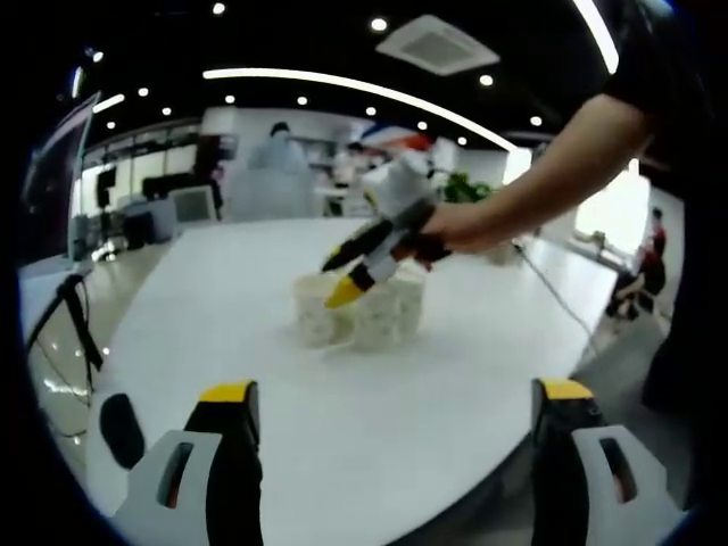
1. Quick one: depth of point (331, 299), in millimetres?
284 mm.
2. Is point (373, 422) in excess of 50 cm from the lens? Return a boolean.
False
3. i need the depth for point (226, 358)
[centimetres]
26.1 cm.
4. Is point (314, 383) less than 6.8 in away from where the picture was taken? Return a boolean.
False
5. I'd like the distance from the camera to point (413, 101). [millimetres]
3340 mm.
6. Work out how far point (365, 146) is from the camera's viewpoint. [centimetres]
484.3 cm.
